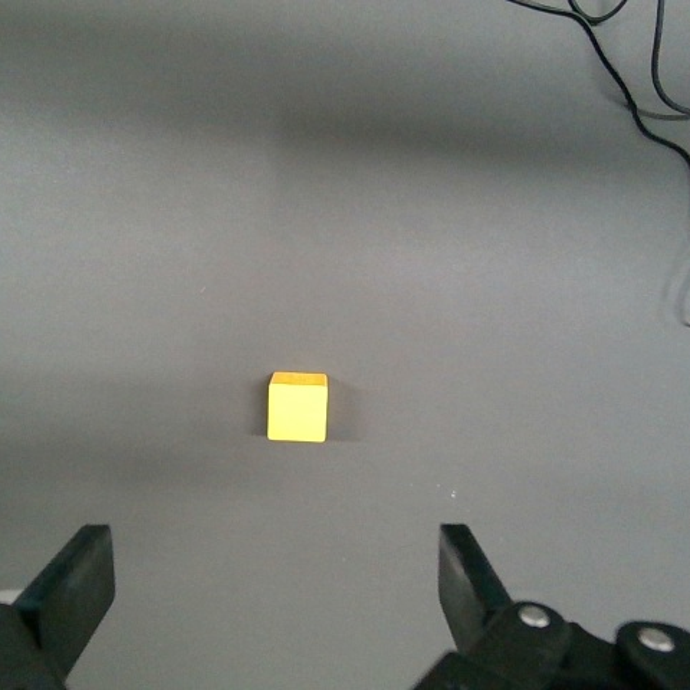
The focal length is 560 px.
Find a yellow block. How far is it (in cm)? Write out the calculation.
Pixel: (298, 408)
Opposite edges: (295, 442), (299, 373)
Apparent span = √((299 − 295)² + (442 − 373)²) = 69 px
Real span ≈ 6.1 cm
Distance from the camera = focal length × real span ÷ apparent span = 560 × 6.1 ÷ 69 = 49.5 cm
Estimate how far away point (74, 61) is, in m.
0.481
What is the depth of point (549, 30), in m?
0.475
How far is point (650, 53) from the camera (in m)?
0.477
